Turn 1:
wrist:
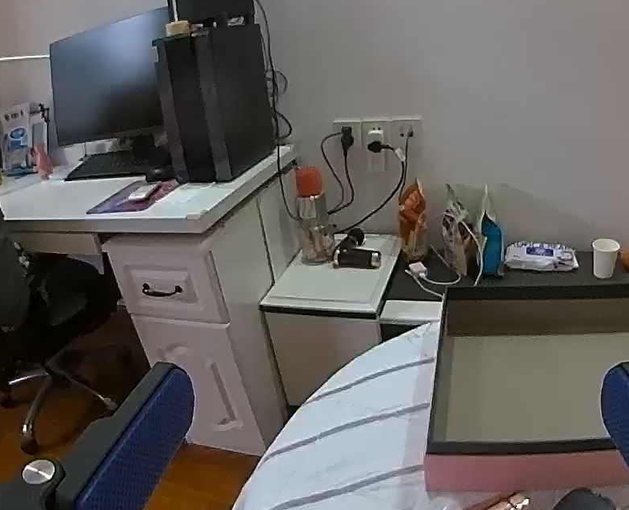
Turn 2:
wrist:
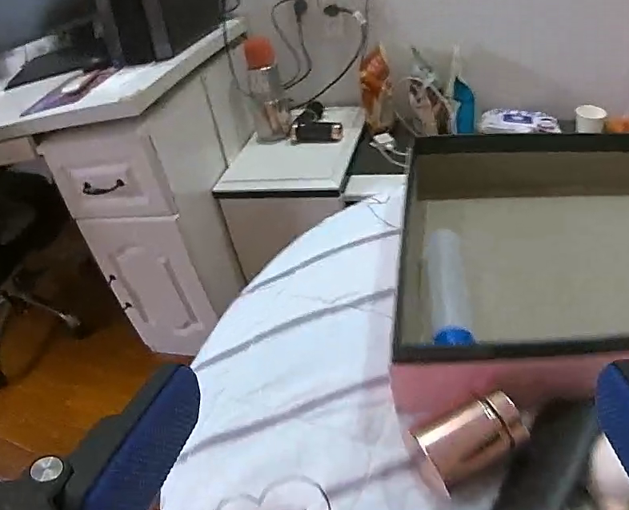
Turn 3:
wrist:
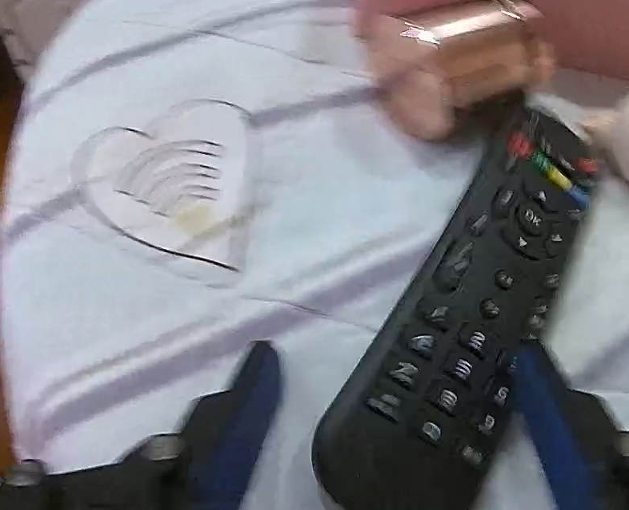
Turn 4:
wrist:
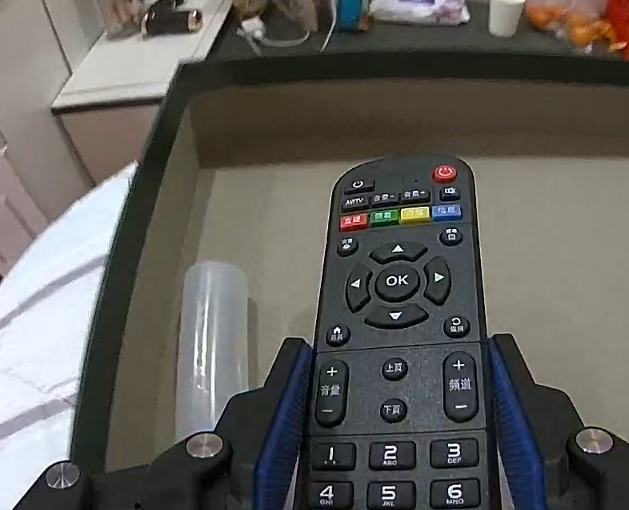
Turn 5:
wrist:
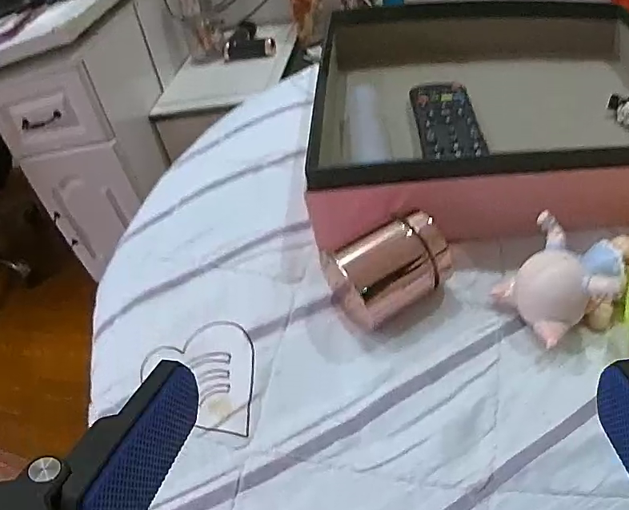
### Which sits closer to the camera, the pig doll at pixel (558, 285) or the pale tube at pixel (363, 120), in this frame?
The pig doll is closer to the camera.

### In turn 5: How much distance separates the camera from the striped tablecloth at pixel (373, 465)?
I'd say 0.196 m.

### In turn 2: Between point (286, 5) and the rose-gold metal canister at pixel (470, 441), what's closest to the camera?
The nearer one is the rose-gold metal canister at pixel (470, 441).

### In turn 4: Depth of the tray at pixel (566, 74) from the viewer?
0.211 m from the camera.

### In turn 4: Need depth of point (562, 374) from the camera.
About 0.171 m from the camera.

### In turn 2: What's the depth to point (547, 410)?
Its depth is about 0.247 m.

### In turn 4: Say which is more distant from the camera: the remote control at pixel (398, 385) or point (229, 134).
Point (229, 134), I'd say.

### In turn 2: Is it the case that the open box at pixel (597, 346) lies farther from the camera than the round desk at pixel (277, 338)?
nope

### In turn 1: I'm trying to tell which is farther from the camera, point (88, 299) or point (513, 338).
Farther: point (88, 299)

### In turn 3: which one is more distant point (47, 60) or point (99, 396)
Probably point (47, 60).

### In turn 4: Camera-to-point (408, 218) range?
It's roughly 0.134 m from the lens.

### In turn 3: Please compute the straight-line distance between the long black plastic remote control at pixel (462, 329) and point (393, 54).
~0.096 m

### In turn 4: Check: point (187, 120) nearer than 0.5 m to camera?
yep

